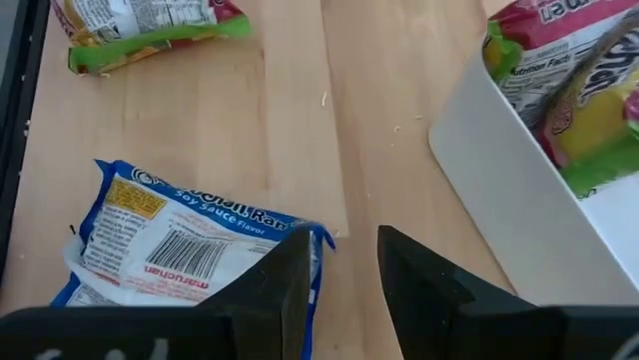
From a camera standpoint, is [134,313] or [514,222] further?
[514,222]

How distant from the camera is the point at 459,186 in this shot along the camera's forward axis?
204mm

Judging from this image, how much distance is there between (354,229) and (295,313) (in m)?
0.127

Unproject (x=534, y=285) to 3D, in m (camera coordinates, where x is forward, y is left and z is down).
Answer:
(0.175, -0.119, 0.056)

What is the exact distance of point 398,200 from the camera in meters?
0.206

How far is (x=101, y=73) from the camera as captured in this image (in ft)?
0.693

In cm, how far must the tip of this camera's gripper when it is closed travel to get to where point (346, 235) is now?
8.7

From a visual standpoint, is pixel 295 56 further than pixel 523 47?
Yes

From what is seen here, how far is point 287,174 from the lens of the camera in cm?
20.1

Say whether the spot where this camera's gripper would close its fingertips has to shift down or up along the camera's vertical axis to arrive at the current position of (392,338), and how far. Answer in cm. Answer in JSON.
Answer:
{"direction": "down", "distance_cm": 6.9}

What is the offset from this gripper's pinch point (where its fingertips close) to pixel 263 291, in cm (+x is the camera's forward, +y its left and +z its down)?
(-4.7, 2.1, 0.3)

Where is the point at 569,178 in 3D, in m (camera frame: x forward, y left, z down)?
(0.147, -0.116, -0.001)

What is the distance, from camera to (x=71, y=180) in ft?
0.609

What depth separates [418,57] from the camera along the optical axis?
0.240 m

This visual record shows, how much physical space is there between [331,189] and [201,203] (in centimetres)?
7.9

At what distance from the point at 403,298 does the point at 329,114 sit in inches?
6.05

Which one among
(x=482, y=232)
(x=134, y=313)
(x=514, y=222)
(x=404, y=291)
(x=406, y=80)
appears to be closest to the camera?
(x=134, y=313)

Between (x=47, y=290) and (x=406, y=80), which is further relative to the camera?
(x=406, y=80)

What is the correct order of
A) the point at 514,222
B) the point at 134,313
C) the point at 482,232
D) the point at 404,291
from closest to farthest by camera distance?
1. the point at 134,313
2. the point at 404,291
3. the point at 514,222
4. the point at 482,232

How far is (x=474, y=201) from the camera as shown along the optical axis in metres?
0.195

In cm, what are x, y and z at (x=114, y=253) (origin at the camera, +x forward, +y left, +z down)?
(13.5, 8.5, 3.0)

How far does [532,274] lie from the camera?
0.172 m

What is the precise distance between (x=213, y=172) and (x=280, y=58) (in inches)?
3.72

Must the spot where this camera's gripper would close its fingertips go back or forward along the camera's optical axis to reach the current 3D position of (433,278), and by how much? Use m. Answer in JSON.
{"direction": "back", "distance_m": 0.040}

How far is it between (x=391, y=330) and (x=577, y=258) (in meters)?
0.097

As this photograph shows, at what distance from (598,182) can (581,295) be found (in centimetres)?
5.2

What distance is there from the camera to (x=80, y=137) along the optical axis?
0.195 meters
